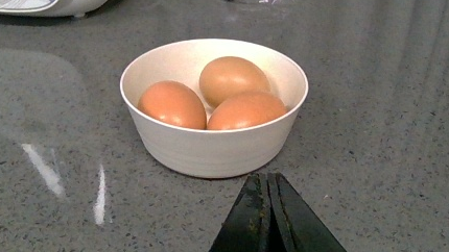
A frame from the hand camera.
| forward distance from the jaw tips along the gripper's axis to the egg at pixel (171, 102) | 14 centimetres |
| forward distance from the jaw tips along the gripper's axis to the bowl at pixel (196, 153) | 11 centimetres |
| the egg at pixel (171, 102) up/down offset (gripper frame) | down: 6 centimetres |
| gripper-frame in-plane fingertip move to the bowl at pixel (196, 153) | left: 2 centimetres and down: 8 centimetres |
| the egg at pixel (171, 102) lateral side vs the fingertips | left |
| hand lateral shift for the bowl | left: 2 centimetres |
